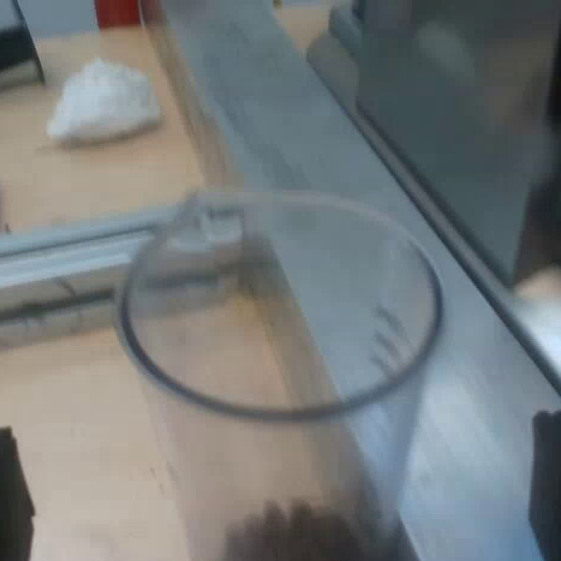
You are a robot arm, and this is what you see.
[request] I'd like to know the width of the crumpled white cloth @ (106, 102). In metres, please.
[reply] 0.050 m
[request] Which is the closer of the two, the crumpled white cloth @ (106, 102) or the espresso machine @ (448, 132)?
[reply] The espresso machine
